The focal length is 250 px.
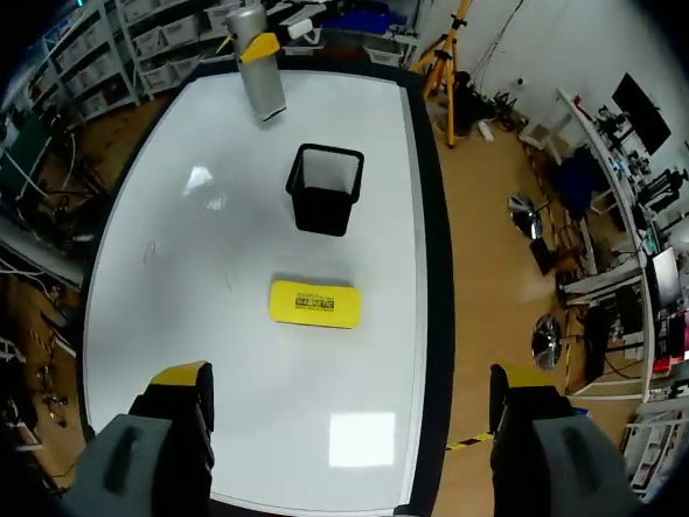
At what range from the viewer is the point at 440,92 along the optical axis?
5.719ft

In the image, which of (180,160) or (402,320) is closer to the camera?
(402,320)

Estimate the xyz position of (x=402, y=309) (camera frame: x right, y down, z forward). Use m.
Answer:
(0.078, 0.070, 0.322)

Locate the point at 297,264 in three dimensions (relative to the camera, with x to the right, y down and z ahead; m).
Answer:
(-0.064, 0.008, 0.328)

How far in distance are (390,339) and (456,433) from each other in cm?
113.2

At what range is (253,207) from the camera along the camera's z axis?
1.145 feet

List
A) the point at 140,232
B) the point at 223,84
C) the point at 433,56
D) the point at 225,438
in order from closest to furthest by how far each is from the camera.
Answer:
1. the point at 225,438
2. the point at 140,232
3. the point at 223,84
4. the point at 433,56

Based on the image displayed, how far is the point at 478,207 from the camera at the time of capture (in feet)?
4.555

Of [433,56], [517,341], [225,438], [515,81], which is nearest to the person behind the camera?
[225,438]

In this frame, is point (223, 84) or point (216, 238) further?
point (223, 84)

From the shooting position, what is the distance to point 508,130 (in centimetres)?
178.3

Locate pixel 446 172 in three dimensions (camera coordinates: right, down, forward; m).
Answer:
(0.667, -0.571, 1.451)

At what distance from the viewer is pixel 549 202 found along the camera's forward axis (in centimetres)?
121.3

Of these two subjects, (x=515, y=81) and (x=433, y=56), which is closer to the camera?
(x=433, y=56)

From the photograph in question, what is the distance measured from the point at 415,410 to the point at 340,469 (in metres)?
0.134

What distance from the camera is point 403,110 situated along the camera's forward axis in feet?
1.515

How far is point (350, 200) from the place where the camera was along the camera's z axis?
0.255 metres

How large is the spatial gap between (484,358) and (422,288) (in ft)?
3.584

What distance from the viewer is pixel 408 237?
0.358m

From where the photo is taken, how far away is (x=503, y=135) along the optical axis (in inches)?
68.07

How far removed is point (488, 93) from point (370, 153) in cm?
259.1

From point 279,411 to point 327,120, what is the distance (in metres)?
0.490

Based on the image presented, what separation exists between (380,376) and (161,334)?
315 millimetres
